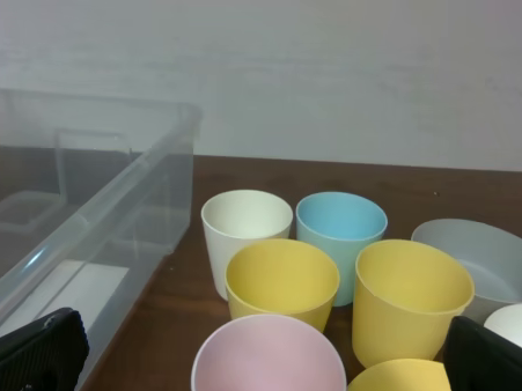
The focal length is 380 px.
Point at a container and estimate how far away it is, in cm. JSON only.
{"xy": [43, 177], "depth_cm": 46.6}
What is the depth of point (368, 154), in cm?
60.0
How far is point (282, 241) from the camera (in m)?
0.277
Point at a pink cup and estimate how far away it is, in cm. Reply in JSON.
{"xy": [269, 370], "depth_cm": 23.0}
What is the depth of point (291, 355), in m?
0.220
